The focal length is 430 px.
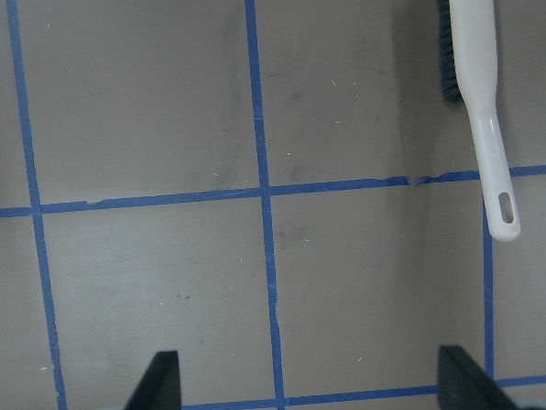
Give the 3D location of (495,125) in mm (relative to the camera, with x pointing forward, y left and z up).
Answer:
(388, -203, 73)

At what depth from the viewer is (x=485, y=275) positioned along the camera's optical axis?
0.466 m

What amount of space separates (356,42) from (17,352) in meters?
0.497

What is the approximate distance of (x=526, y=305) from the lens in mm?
471

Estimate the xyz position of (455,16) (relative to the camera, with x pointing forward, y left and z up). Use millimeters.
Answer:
(389, -167, 172)

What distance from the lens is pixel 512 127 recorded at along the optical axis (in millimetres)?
448

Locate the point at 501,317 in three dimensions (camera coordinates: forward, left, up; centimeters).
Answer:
(47.2, -25.4, -12.6)

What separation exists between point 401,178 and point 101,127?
0.321 metres

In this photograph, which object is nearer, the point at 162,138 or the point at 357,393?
the point at 162,138

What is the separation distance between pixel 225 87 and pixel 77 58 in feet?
0.507

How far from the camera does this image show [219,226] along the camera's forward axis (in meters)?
0.457

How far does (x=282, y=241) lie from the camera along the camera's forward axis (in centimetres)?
46.0

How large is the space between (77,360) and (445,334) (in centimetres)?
41.1

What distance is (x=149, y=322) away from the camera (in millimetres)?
468

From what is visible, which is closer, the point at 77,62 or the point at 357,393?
the point at 77,62

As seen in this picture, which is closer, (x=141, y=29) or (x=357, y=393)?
(x=141, y=29)

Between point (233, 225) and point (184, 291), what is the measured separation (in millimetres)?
90

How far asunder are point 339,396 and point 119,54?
17.33 inches

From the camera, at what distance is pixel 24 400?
0.478 m

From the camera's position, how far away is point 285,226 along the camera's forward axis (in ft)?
1.501

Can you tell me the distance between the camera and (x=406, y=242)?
0.461 meters
